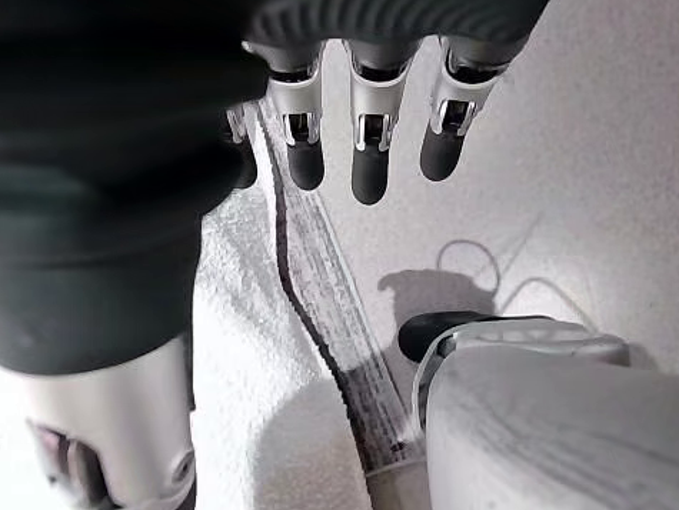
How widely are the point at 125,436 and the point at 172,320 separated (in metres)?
0.023

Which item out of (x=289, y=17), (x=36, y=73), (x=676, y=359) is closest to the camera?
(x=36, y=73)

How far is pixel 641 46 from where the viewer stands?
601 mm

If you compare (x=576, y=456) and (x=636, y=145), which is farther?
(x=636, y=145)

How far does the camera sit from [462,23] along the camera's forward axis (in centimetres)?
8.5

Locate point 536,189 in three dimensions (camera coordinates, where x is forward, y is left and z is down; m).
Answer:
(0.597, -0.246, -0.080)

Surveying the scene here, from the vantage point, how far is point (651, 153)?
0.592 meters

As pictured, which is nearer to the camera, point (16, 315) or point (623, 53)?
point (16, 315)

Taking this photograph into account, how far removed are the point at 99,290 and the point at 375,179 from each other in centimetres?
14.6

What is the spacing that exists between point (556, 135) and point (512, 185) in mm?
78

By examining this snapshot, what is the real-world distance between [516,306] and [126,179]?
0.594m

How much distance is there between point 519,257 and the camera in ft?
1.947

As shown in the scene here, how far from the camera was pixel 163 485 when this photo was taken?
0.100 metres

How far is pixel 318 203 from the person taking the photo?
1.921ft

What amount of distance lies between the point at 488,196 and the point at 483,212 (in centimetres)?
2.0

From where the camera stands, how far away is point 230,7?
6.4 cm

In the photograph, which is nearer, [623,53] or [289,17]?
[289,17]

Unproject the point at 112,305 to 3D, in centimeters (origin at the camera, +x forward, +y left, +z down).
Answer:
(6.8, 3.5, 0.8)

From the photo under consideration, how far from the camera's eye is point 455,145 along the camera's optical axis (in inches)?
7.12

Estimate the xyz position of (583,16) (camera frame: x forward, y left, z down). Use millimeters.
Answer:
(602, -295, -288)

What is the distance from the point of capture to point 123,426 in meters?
0.075

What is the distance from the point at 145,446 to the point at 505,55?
0.122 metres

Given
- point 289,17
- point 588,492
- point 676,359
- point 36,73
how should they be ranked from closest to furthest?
point 36,73
point 289,17
point 588,492
point 676,359
